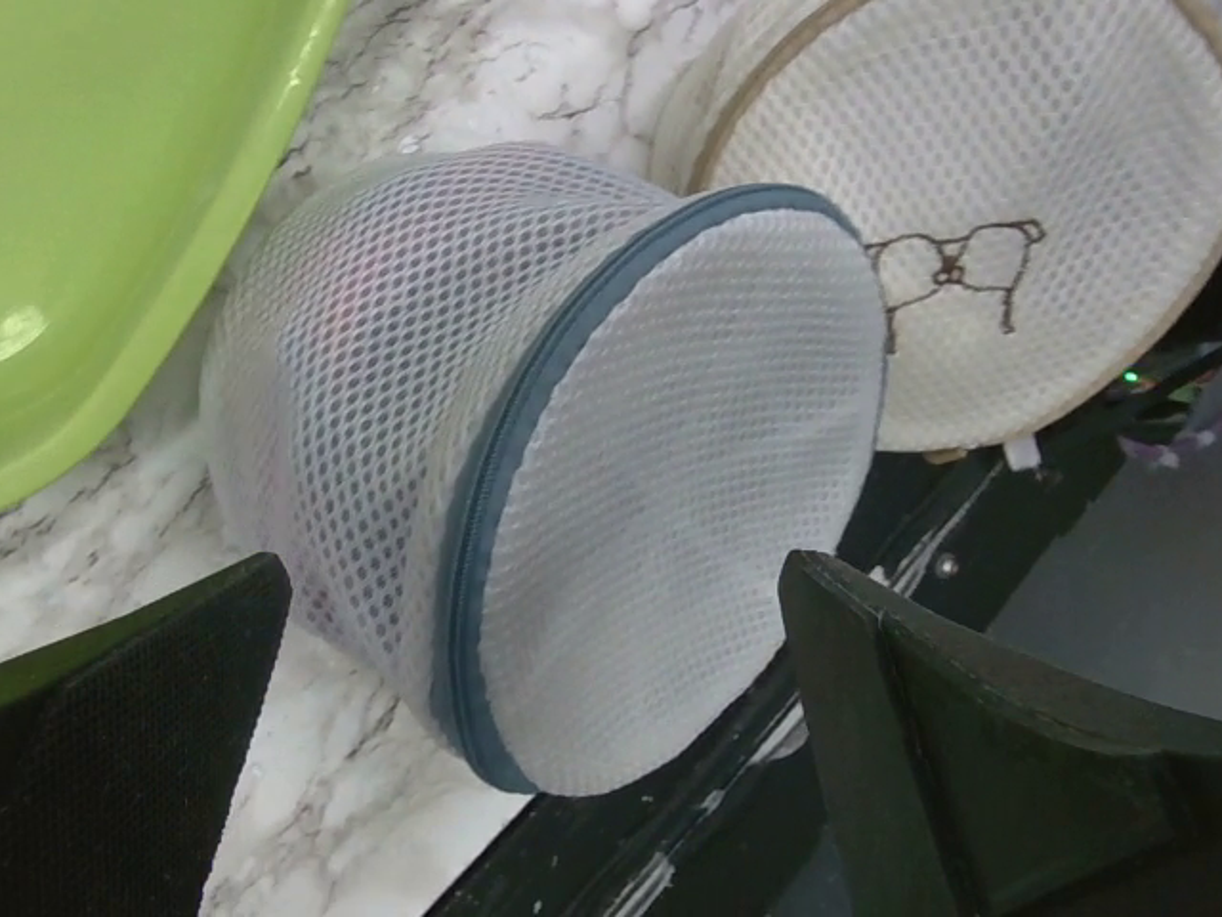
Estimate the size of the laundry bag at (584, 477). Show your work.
Actual size ≈ 19.0 cm
Edges: (205, 417), (846, 519)
Size in pixels = √((846 - 205)² + (519 - 417)²) = 649 px
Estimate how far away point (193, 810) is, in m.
0.11
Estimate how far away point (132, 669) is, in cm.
9.6
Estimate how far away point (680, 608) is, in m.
0.23
